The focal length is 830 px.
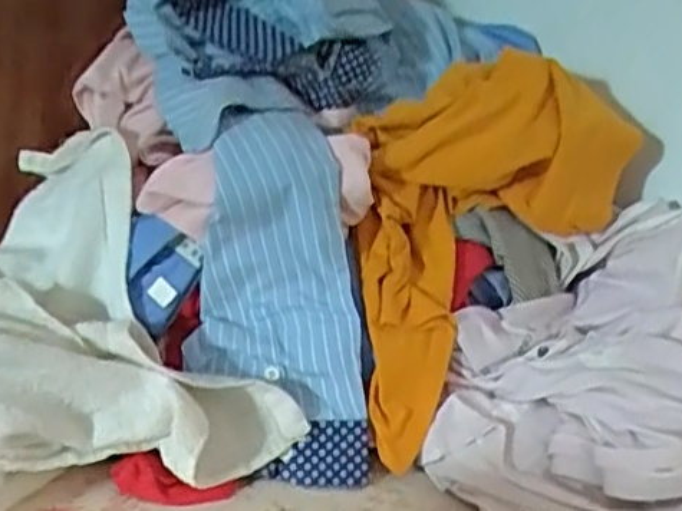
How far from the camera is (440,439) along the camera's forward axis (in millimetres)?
606

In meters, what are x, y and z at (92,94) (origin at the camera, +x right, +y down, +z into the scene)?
(-0.208, -0.135, 0.690)

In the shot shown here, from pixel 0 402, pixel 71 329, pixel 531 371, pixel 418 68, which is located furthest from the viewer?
pixel 418 68

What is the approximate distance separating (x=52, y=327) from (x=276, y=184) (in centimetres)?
18.6

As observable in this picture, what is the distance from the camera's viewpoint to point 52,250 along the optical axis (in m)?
0.657

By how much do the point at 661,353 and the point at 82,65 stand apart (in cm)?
53.1

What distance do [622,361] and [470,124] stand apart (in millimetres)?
216

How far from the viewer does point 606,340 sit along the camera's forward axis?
660mm

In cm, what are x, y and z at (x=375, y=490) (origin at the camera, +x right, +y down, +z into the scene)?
(2.4, 16.7, 59.3)

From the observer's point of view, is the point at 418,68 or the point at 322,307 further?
the point at 418,68

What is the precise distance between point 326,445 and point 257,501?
6.5 centimetres

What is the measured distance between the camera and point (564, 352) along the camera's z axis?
0.640m

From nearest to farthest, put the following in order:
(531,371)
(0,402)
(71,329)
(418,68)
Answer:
(0,402) < (71,329) < (531,371) < (418,68)

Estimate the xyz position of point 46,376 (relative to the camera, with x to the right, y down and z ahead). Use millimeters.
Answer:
(-190, 78, 531)

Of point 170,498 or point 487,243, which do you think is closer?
point 170,498

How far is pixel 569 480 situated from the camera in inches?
22.72

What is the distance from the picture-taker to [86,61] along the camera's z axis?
2.329ft

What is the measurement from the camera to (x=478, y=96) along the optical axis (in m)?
0.680

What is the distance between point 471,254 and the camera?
0.676 meters

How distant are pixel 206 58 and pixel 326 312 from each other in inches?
9.14

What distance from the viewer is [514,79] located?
2.259ft

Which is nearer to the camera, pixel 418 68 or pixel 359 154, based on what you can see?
pixel 359 154

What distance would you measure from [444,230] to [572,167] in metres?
0.118
